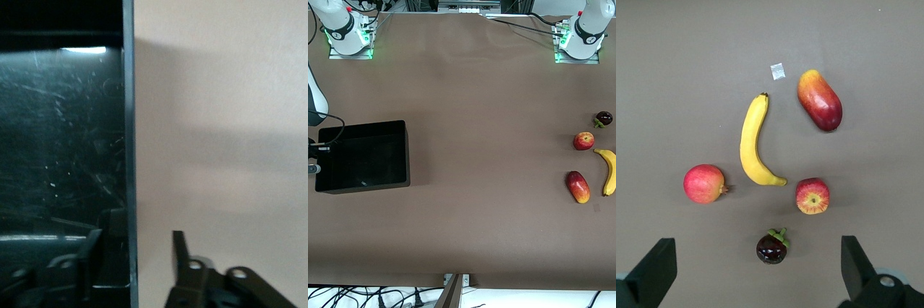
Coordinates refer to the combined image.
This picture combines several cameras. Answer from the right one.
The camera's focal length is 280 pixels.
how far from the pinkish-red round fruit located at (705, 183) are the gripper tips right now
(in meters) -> 0.387
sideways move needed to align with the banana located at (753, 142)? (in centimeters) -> left: 3.9
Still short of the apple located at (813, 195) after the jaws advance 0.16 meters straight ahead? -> Yes.
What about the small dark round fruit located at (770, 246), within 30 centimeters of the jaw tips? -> No.
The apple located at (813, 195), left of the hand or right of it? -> right
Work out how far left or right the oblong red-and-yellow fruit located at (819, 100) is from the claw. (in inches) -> right: 3.3
